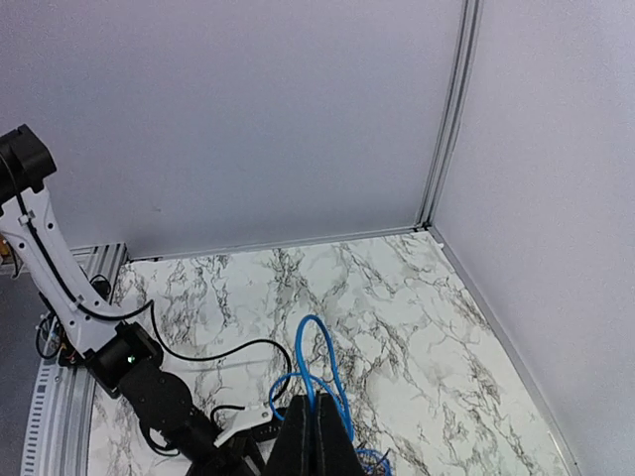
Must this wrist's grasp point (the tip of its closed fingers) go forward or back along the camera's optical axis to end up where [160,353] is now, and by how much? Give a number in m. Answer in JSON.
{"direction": "forward", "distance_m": 0.266}

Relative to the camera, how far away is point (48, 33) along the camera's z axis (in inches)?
15.71

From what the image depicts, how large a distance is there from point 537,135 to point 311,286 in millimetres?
484

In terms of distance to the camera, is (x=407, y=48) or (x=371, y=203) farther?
(x=371, y=203)

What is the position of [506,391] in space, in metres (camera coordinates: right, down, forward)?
(0.328, 0.259, 0.464)

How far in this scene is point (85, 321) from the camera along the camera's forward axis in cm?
28.5

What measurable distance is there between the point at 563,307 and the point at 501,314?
0.162 m

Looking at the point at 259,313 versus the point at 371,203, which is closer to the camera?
the point at 259,313

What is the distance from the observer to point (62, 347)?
18.42 inches

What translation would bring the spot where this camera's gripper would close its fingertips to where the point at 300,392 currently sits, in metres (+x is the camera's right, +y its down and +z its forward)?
(-0.015, 0.182, 0.381)

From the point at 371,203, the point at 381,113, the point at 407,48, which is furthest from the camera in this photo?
the point at 371,203

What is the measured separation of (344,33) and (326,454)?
0.624 m

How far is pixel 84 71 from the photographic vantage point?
46.8cm

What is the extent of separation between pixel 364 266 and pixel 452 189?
26.8 cm

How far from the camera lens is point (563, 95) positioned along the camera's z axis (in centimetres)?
38.0

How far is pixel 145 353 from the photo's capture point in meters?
0.340

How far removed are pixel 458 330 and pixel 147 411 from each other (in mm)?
519

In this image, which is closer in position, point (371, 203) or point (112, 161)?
point (112, 161)

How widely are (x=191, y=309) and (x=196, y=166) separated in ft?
0.908

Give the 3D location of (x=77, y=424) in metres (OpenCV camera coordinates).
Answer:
(-0.357, 0.292, 0.388)

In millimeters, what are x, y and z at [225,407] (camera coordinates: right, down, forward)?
(-121, 249, 445)

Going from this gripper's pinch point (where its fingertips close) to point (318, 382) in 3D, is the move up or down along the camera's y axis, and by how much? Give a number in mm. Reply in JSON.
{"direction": "down", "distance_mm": 166}

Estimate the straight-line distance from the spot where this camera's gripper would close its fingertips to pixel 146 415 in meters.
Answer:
0.241

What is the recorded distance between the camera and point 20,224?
0.226 m

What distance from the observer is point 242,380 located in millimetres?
485

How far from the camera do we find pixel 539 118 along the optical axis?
0.438m

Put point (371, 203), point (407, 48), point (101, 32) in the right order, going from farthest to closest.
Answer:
point (371, 203) > point (407, 48) > point (101, 32)
